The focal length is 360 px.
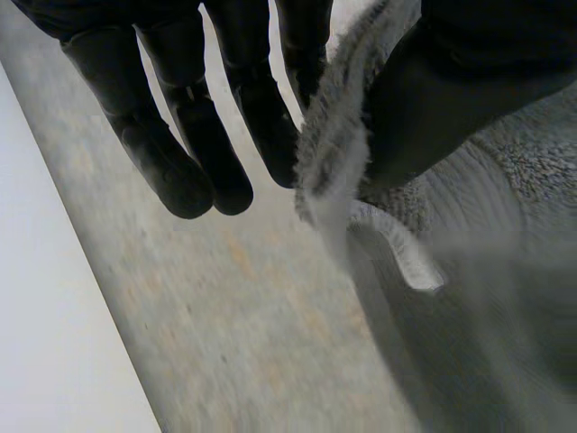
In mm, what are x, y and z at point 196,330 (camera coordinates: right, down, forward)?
(-140, 167, 530)

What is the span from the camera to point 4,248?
45.1 centimetres

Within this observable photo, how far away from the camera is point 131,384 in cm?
49.0

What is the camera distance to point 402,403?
464 mm

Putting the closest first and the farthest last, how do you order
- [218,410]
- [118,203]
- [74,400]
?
[74,400] < [218,410] < [118,203]

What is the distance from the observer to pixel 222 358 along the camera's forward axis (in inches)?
20.16

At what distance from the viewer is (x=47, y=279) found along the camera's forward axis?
1.578 ft

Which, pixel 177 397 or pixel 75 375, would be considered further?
pixel 177 397

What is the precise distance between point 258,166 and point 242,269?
0.174 meters

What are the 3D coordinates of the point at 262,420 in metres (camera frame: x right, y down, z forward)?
(-0.036, 0.275, 0.481)

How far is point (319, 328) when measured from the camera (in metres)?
0.504

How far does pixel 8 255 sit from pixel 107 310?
0.522ft

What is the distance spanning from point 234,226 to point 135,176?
0.215 metres

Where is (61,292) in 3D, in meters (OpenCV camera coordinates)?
(-0.319, 0.103, 0.491)

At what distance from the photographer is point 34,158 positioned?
0.649m

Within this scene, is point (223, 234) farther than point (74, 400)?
Yes

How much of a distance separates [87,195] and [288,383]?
18.60 inches

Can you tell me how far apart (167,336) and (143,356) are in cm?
4.5

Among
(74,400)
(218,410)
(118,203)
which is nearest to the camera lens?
(74,400)

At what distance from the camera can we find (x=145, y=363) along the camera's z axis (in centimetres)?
52.6

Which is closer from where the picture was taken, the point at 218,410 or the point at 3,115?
the point at 218,410

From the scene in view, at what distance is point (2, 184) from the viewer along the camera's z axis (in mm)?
527

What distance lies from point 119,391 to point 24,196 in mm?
339
